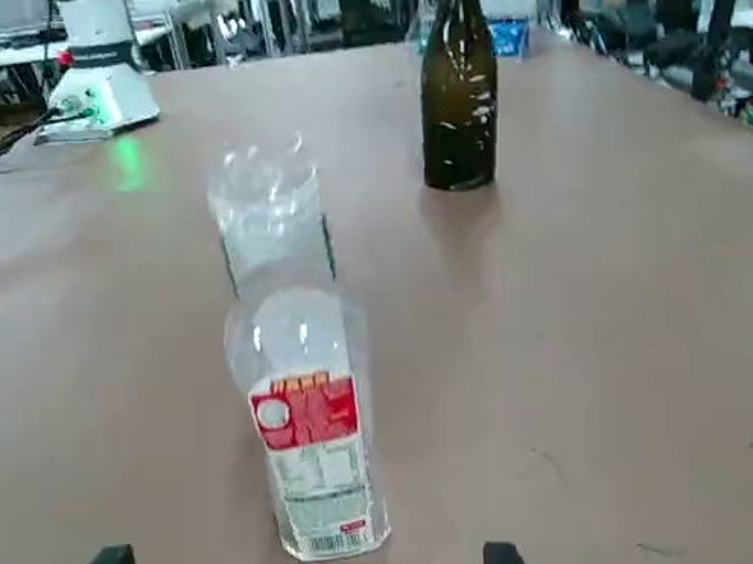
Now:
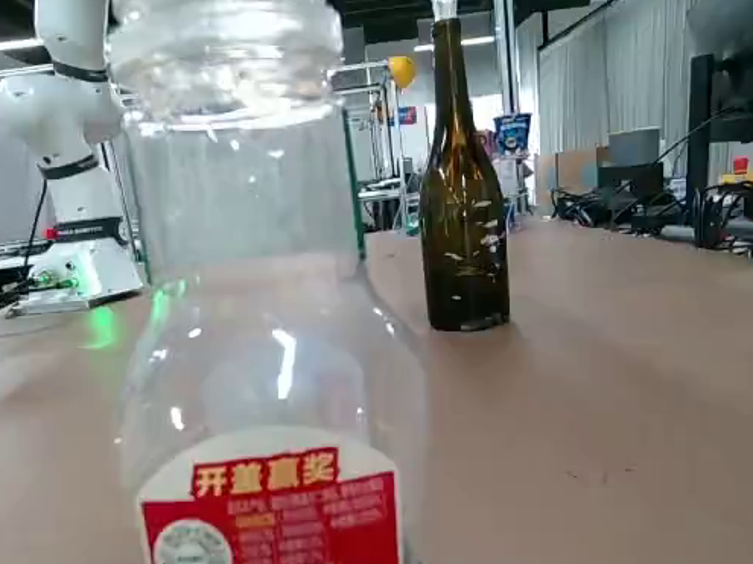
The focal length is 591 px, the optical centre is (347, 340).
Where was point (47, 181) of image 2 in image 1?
[58, 0]
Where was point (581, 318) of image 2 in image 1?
[554, 182]
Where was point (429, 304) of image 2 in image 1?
[425, 162]
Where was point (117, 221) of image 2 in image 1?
[130, 44]
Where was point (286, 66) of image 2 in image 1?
[318, 197]
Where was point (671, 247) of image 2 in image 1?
[667, 95]
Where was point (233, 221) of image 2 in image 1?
[294, 268]
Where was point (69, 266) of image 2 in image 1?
[88, 94]
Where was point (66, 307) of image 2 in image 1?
[90, 136]
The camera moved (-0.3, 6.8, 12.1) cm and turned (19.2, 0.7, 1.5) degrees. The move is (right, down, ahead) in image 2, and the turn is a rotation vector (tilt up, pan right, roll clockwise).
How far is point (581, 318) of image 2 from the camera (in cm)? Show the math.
Match in image 1: (554, 182)
Lens distortion: small
Corrected for the turn = (554, 182) rotated by (-19.2, -0.7, -1.5) degrees = (538, 379)
Disparity in y = 379 - 318 = 61 px
Pixels from centre = 379 - 340 = 39 px
Depth = (focal length × move down - pixels from centre × move ahead) / disparity = (591 × 6.8 - 39 × 12.1) / 61 = (4018.8 - 471.9) / 61 = 3546.9 / 61 = 58.1 cm
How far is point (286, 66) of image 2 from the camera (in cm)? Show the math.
Match in image 1: (318, 197)
Lens distortion: small
Corrected for the turn = (318, 197) rotated by (-19.2, -0.7, -1.5) degrees = (310, 399)
Disparity in y = 399 - 66 = 333 px
Pixels from centre = 399 - 340 = 59 px
Depth = (focal length × move down - pixels from centre × move ahead) / disparity = (591 × 6.8 - 59 × 12.1) / 333 = (4018.8 - 713.9) / 333 = 3304.9 / 333 = 9.9 cm
